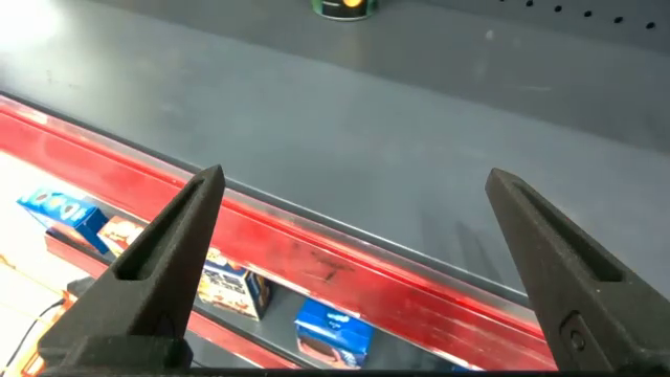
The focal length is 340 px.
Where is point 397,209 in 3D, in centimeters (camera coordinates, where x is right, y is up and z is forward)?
(3.5, -1.2, 18.8)

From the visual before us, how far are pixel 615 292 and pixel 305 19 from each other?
306 mm

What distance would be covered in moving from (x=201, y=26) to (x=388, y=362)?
1.639 feet

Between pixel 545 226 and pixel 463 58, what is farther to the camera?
pixel 463 58

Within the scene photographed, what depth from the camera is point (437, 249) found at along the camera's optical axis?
174 millimetres

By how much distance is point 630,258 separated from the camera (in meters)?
0.17

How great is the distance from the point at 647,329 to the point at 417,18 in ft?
1.01

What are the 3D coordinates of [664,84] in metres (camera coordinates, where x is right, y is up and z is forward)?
(0.256, 0.080, 0.262)

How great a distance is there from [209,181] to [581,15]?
14.99 inches

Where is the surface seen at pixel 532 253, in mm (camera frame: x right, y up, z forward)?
(56, -19, 95)

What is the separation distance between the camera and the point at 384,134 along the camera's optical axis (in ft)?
0.73

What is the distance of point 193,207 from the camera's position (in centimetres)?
9.7

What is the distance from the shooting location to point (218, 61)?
0.27 m

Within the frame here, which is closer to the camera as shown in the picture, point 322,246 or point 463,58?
point 322,246

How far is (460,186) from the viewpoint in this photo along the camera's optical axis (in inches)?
7.84

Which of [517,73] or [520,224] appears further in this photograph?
[517,73]

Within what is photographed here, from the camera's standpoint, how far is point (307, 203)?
188 mm

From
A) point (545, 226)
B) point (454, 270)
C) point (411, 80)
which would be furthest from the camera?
point (411, 80)

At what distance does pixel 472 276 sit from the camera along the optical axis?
0.17 metres

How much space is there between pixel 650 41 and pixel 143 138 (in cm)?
41.7

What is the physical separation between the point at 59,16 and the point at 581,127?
448mm

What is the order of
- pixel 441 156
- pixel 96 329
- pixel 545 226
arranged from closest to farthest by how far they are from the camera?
pixel 96 329, pixel 545 226, pixel 441 156

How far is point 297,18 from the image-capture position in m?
0.31
